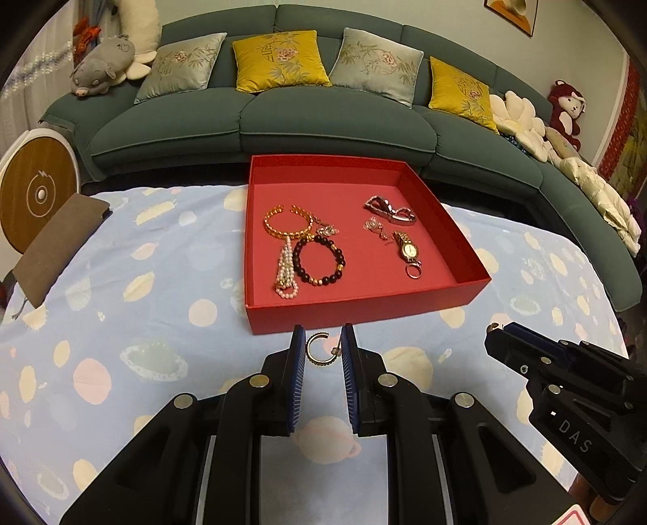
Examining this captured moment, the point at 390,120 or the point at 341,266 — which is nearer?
the point at 341,266

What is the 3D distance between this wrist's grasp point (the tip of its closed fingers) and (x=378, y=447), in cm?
11.7

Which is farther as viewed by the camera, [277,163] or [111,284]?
[277,163]

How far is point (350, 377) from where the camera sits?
0.089m

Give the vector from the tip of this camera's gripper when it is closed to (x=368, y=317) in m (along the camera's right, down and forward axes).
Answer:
(0.040, 0.006, 0.090)

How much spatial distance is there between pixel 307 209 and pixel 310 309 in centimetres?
17.9

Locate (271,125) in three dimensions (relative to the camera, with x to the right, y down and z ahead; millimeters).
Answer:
(-176, -475, 705)

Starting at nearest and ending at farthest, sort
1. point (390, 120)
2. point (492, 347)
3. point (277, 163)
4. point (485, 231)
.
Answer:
point (492, 347) < point (277, 163) < point (485, 231) < point (390, 120)

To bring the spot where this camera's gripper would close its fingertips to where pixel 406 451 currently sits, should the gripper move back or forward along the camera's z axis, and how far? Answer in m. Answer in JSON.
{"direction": "back", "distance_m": 0.081}

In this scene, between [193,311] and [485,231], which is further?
[485,231]

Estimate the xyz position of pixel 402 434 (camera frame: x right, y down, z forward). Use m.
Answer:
(0.021, 0.044, 0.055)

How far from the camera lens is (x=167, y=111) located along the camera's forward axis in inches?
25.90

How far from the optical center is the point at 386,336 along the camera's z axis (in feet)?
0.739

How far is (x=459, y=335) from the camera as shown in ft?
0.763

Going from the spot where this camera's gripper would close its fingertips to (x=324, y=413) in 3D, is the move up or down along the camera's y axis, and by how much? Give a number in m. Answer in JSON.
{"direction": "down", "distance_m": 0.077}

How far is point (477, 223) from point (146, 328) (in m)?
0.488

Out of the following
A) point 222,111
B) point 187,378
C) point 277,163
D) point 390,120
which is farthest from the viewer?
point 390,120

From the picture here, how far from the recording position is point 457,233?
0.882ft

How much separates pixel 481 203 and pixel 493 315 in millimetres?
1234

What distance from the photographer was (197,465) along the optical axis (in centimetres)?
4.9

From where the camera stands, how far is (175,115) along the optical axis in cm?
65.1

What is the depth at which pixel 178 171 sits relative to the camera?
3.247 feet

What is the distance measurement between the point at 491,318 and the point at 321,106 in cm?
82.0

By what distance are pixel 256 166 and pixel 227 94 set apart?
0.765 meters

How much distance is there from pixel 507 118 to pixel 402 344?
160.8cm

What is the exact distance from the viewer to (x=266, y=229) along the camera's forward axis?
11.32 inches

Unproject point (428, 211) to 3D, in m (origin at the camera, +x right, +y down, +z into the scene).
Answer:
(0.144, -0.084, 0.322)
